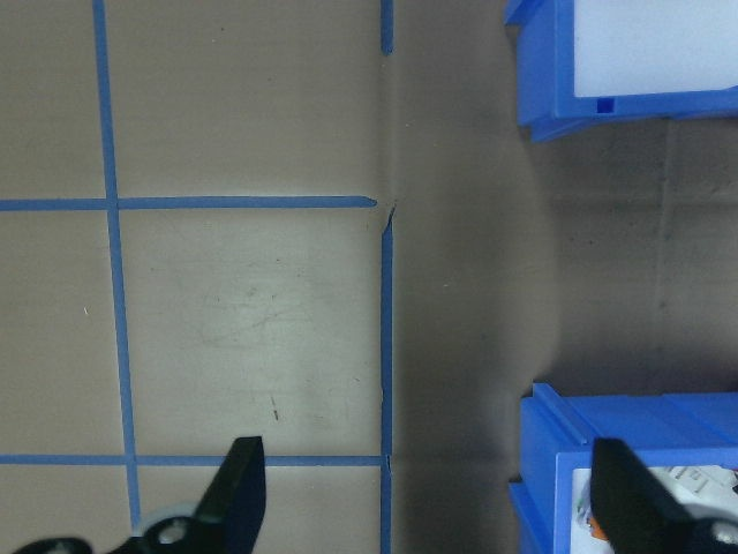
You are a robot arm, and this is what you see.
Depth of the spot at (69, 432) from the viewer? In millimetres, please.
Close to 495 millimeters.

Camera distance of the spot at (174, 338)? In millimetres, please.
481 millimeters or so.

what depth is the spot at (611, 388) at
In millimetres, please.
I'd say 478 millimeters.

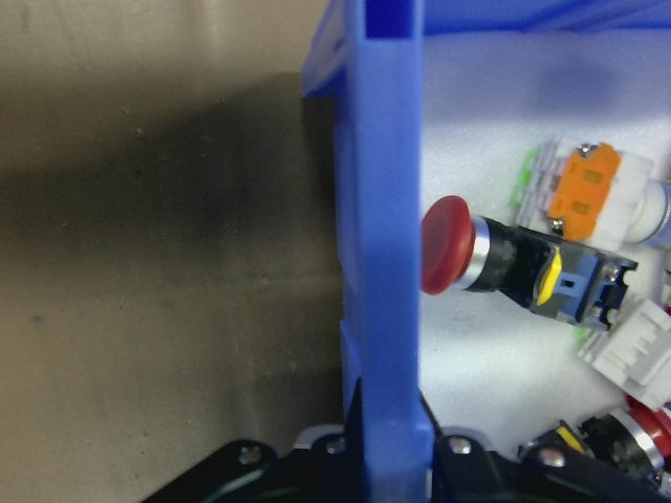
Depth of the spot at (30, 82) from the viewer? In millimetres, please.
Close to 198 millimeters.

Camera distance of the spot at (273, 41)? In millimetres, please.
216 millimeters or so.

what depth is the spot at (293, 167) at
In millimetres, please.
I'd say 230 millimeters.

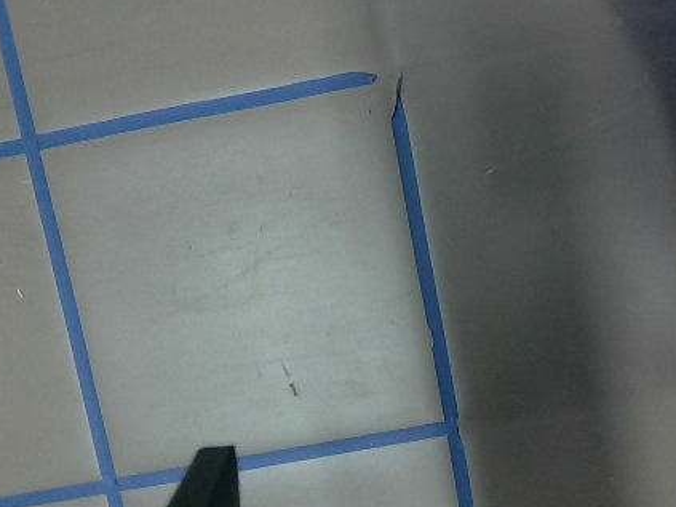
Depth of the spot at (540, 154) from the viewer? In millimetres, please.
Close to 462 millimeters.

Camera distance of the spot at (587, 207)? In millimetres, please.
464 millimeters or so.

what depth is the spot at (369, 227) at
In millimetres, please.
I'd say 481 millimeters.

